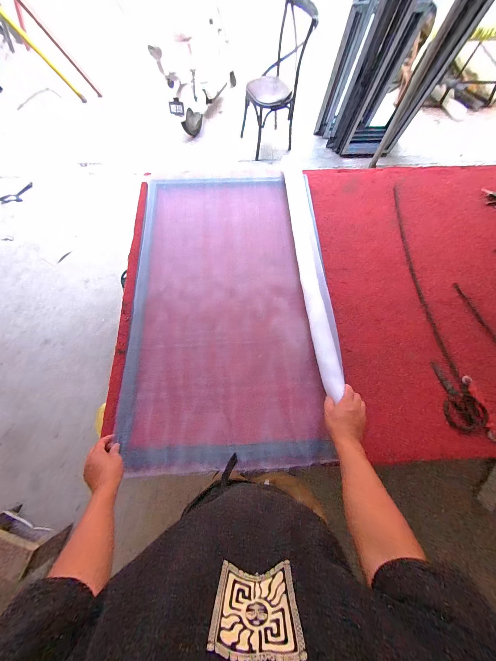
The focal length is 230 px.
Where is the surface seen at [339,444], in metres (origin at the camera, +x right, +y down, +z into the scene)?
(0.225, 0.280, 0.554)

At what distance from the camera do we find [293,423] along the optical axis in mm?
690

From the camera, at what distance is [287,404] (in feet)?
2.344

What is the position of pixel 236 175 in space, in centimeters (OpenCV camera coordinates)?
(-5.5, -72.5, 105.1)

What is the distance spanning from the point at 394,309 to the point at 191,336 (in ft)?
2.532

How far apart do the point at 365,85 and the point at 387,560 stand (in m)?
3.003

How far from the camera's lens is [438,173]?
42.03 inches

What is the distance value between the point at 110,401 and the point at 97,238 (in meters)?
1.757

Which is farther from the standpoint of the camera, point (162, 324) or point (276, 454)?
point (162, 324)

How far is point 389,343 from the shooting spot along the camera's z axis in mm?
817

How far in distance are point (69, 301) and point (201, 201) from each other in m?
1.417

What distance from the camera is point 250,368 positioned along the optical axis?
2.522 ft

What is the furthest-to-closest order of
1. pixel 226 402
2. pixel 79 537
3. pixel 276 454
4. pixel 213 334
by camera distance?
pixel 213 334
pixel 226 402
pixel 276 454
pixel 79 537

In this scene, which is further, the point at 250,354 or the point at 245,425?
the point at 250,354

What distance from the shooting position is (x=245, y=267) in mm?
888

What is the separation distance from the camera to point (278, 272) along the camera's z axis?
2.853 ft

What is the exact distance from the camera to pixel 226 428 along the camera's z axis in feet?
2.309

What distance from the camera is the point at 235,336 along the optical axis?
31.82 inches

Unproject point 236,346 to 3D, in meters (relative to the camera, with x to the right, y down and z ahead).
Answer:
(-0.040, 0.057, 0.796)

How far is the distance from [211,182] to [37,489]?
82.03 inches

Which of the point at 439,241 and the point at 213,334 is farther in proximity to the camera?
the point at 439,241

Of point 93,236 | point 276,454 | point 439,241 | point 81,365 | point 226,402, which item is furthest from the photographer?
point 93,236

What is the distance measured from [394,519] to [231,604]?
331 millimetres
